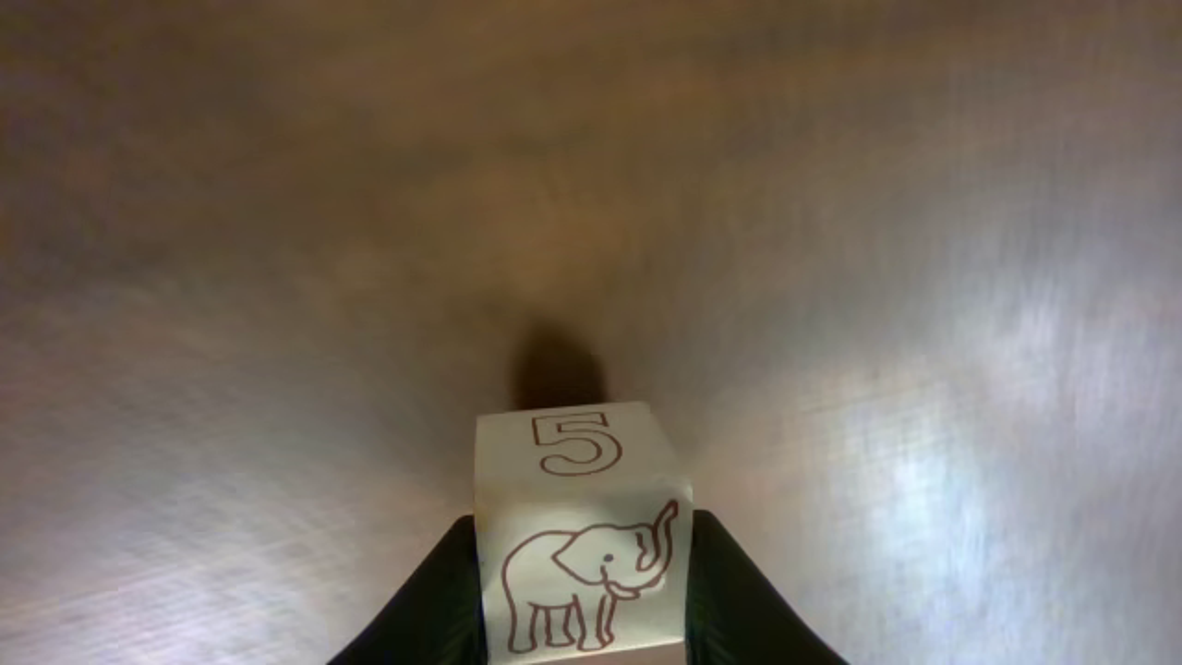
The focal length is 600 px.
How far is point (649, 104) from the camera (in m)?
0.107
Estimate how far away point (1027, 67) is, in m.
0.111
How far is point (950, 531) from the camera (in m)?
0.134
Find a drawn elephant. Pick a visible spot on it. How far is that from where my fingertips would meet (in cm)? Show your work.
Where the fingertips would meet: pixel (587, 546), depth ≈ 9.5 cm
Drawn elephant: pixel (584, 569), depth ≈ 8.8 cm
Ahead = object depth - fingertip depth = 8.8 - 9.5 = -0.7 cm
Right of the fingertips ≈ 0.0 cm
Down from the fingertips ≈ 0.1 cm
Distance = sqrt(ahead^2 + right^2 + down^2) = sqrt((-0.7)^2 + 0.0^2 + 0.1^2) = 0.7 cm
